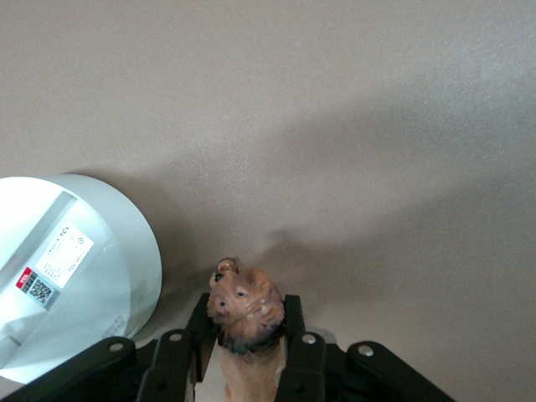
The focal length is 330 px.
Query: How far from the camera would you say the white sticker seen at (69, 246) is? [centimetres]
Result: 17.9 centimetres from the camera.
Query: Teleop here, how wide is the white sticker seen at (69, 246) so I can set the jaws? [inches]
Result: Somewhere near 0.8 inches.
